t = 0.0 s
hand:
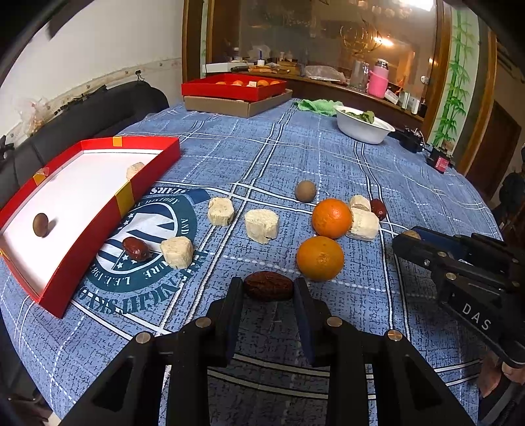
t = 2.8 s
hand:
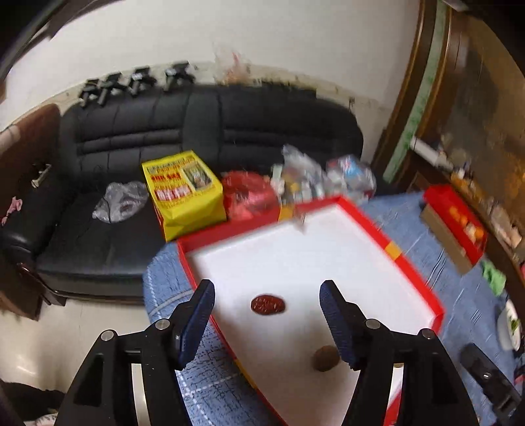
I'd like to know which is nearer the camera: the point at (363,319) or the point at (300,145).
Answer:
point at (363,319)
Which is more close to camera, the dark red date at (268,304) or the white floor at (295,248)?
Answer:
dark red date
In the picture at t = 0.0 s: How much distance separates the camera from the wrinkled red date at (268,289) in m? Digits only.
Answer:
0.114
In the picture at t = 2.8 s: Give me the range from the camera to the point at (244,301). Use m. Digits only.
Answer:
0.178
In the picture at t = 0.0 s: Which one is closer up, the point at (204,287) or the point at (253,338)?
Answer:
point at (253,338)
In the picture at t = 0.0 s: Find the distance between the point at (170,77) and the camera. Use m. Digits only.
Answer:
1.095
